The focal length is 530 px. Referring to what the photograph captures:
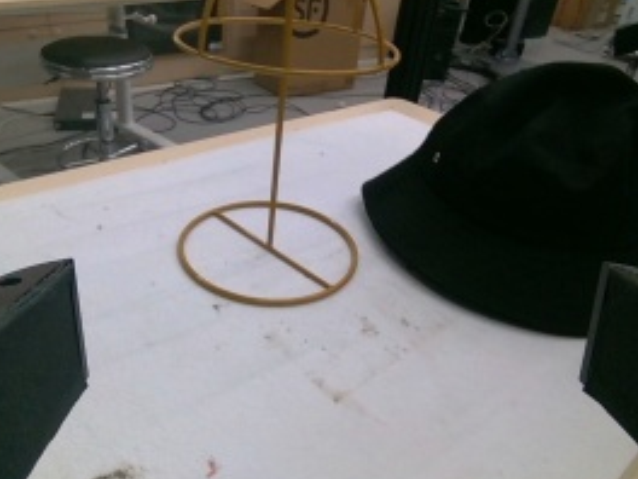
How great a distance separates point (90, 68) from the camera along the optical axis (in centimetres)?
141.4

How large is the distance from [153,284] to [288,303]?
0.359 feet

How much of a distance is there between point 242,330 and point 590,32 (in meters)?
5.09

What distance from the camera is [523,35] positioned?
374.8 cm

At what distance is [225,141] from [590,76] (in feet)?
1.33

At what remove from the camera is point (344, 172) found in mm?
626

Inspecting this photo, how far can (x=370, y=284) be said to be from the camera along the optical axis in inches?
17.56

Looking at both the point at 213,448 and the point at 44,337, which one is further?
the point at 213,448

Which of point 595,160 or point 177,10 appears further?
point 177,10

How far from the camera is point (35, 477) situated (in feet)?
0.87

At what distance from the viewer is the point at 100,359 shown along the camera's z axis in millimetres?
339

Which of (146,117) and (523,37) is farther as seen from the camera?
(523,37)

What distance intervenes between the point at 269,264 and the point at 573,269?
0.25m

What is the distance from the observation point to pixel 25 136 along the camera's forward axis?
208.9 cm

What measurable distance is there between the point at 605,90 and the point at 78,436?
1.489 feet

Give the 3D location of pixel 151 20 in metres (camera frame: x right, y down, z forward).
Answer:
(-0.691, -0.897, 2.124)

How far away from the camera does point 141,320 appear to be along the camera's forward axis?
0.37 meters

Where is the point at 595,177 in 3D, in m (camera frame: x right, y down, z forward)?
(0.213, -0.047, 0.421)

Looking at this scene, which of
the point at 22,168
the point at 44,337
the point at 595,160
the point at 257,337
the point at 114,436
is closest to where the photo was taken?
the point at 44,337

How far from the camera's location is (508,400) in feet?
1.17

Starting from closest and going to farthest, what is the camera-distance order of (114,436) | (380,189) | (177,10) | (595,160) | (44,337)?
(44,337), (114,436), (595,160), (380,189), (177,10)

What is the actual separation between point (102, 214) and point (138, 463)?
0.907ft

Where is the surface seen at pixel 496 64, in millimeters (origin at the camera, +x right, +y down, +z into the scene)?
(1188, -1179, 3654)
